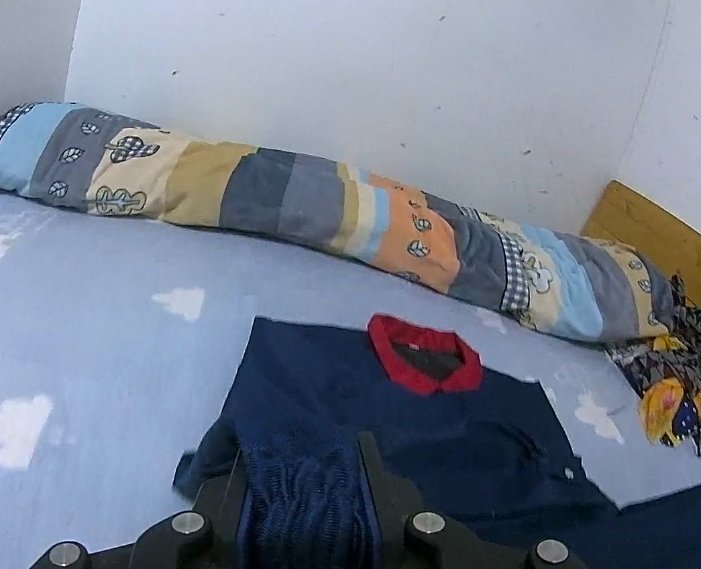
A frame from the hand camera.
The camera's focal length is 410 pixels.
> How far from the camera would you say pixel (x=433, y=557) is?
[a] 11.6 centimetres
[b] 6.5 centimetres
b
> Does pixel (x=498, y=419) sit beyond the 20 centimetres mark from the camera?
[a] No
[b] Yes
b
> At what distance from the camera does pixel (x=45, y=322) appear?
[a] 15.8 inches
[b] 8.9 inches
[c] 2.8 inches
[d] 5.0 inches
a
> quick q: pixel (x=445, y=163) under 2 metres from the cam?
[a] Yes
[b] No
a
